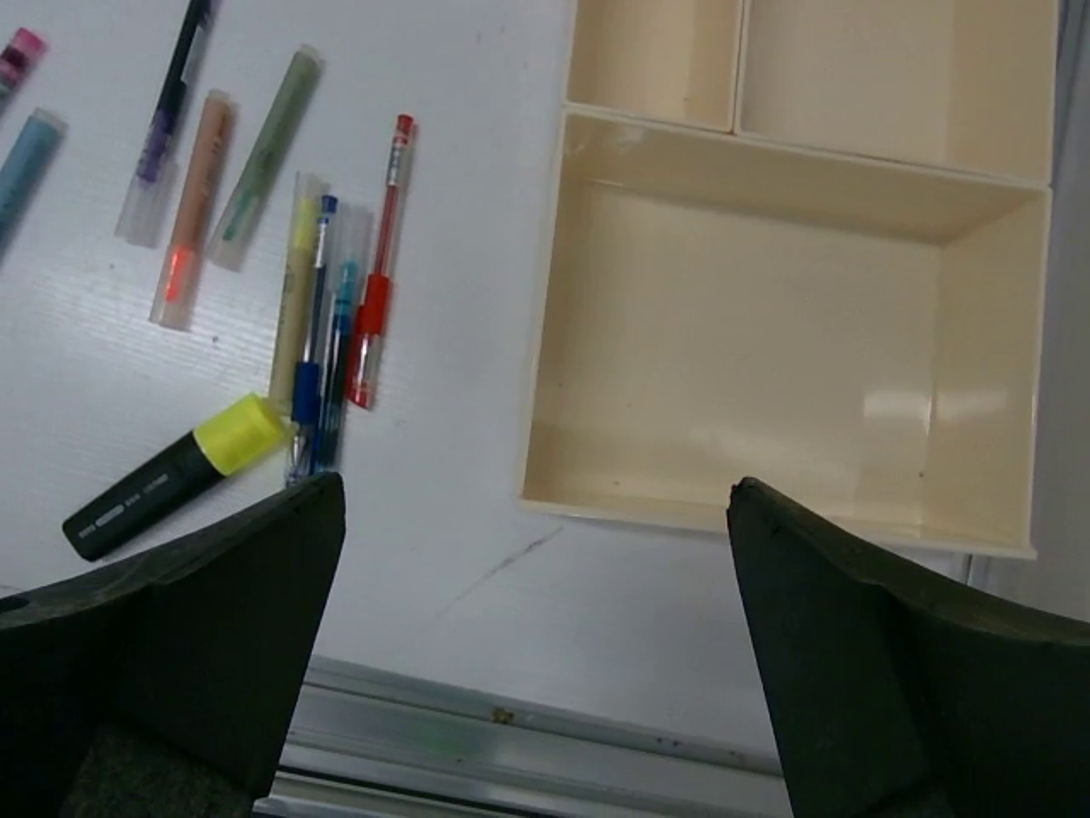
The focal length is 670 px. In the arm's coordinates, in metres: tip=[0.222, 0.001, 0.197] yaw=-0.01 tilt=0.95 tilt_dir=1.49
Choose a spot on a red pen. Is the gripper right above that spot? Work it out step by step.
Red pen: at (368, 328)
Going straight down, the gripper lands at: (518, 475)
Offset right in the image ≈ -0.072 m
Offset up in the image ≈ 0.069 m
Image right, in the arm's axes = (cos(yaw), sin(yaw)) = (cos(-0.01), sin(-0.01)) = (1.000, -0.010)
Image up, in the arm's axes = (-sin(yaw), cos(yaw)) = (0.010, 1.000)
Move = offset right × image right + offset up × image up = -0.072 × (1.000, -0.010) + 0.069 × (0.010, 1.000) = (-0.071, 0.070) m
Target = tip + move = (0.222, 0.001) + (-0.071, 0.070) = (0.151, 0.071) m
Distance to move = √((-0.071)² + 0.070²) = 0.100 m
Lined up (within 0.02 m)? 0.100 ≥ 0.02, so no
